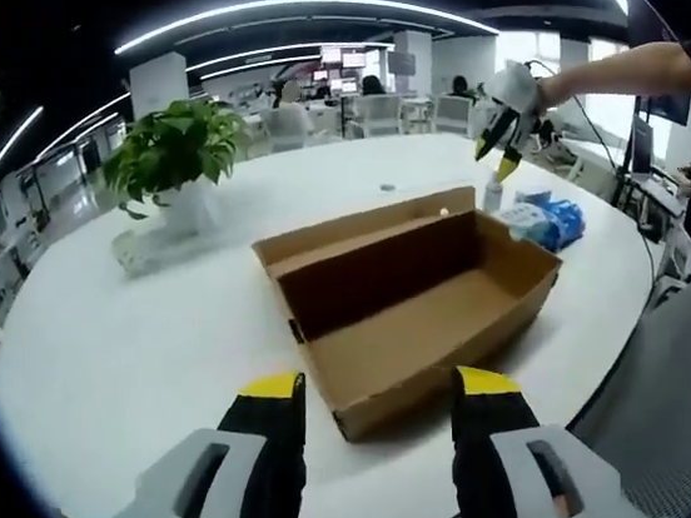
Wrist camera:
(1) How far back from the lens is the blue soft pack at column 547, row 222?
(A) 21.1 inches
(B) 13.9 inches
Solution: (B)
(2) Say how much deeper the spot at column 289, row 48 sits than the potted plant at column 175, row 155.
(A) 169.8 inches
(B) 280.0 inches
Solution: (A)
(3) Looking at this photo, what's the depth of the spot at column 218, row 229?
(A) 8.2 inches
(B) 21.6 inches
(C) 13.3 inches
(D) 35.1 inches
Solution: (B)
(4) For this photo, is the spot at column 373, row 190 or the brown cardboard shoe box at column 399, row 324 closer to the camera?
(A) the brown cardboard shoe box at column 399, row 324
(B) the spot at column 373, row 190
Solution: (A)
